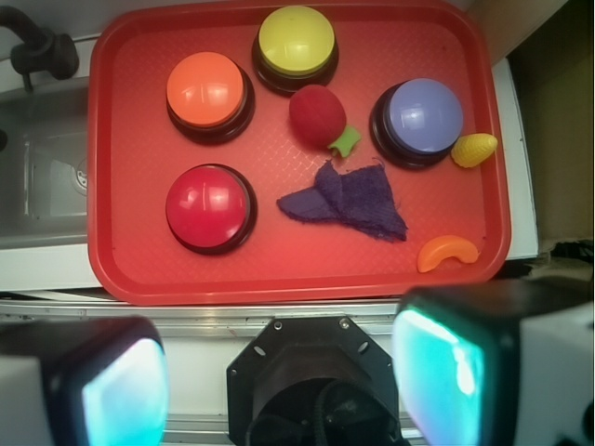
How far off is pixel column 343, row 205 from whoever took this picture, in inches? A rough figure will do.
I'd say 11 in.
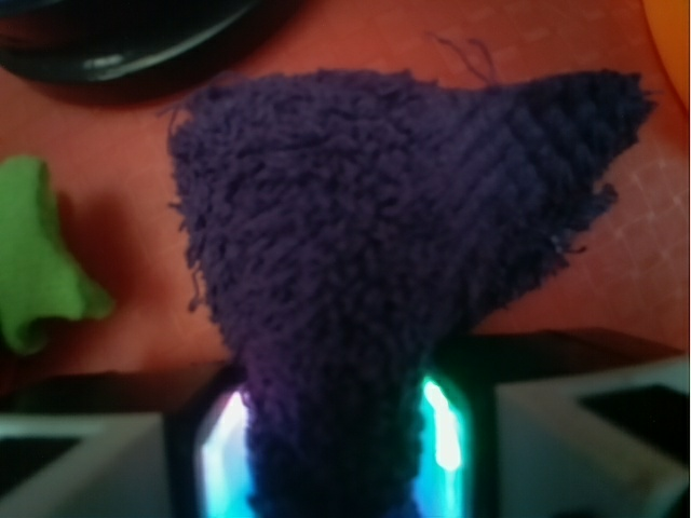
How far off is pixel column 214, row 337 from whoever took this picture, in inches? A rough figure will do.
I'd say 3 in.
